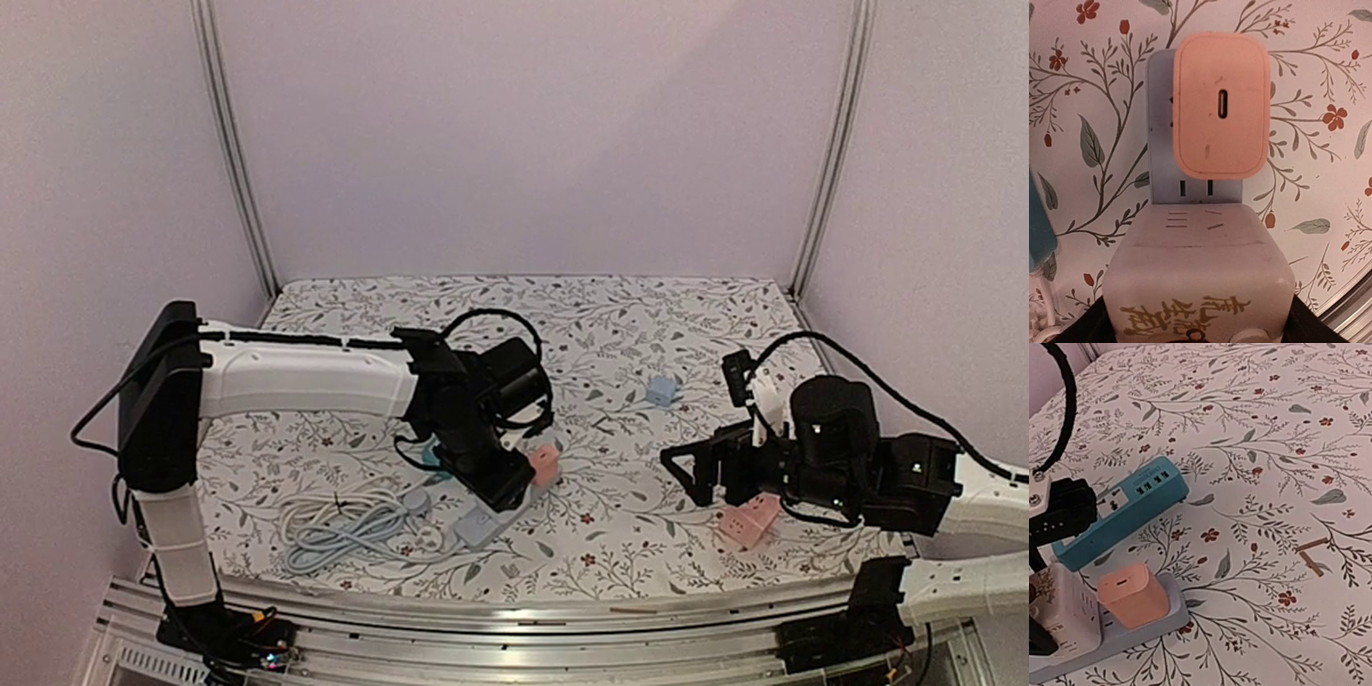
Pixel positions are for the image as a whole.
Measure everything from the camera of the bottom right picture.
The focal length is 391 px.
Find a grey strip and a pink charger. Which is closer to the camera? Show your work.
Grey strip: at (1176, 607), depth ~ 30.4 cm
Pink charger: at (1132, 595), depth ~ 27.3 cm
Comparison: 27.3 < 30.4
Closer: pink charger
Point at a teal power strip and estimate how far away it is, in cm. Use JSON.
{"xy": [1119, 512], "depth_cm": 38.9}
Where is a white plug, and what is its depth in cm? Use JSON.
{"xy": [1060, 607], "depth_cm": 26.5}
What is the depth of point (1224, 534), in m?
0.37
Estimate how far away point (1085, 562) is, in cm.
40.4
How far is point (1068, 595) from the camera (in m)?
0.28
